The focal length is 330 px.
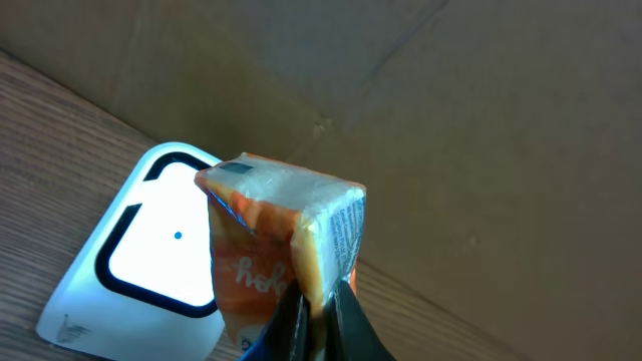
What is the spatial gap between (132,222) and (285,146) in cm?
14.0

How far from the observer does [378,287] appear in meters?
0.361

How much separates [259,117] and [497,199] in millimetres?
220

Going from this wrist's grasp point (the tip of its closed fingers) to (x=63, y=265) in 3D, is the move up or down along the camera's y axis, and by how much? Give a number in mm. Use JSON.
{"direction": "down", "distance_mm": 22}

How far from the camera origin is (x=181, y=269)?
0.187 meters

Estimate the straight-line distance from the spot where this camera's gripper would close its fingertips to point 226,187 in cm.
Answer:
4.3

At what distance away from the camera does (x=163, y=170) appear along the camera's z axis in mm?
192

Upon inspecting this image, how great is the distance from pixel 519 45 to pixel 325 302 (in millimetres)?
196

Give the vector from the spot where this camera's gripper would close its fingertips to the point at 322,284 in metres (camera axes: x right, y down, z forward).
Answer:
(0.001, -0.008, -0.013)

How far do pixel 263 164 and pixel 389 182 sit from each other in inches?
7.93

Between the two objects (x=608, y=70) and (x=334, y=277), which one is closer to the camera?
(x=334, y=277)

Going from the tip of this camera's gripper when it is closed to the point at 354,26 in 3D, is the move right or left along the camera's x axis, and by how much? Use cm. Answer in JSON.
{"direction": "right", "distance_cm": 2.3}

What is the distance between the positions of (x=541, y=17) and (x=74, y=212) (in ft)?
1.057

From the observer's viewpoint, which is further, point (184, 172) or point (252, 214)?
point (184, 172)

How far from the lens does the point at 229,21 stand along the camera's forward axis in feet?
0.701

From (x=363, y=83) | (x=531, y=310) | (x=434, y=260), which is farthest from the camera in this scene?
(x=531, y=310)

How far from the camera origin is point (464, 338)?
403 millimetres

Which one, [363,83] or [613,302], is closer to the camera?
[363,83]

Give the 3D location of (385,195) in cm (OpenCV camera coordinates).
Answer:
(6.4, 1.5, 31.0)

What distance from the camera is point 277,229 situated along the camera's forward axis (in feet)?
0.282

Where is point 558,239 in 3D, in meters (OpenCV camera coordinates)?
(0.233, 0.058, 0.313)

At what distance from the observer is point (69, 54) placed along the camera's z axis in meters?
0.255

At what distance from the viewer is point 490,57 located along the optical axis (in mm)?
201

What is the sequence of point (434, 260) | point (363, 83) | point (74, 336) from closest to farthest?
point (74, 336), point (363, 83), point (434, 260)

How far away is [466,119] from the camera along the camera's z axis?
0.235 metres

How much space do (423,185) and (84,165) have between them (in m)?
0.278

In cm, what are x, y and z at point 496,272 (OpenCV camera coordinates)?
(20.5, 10.7, 37.2)
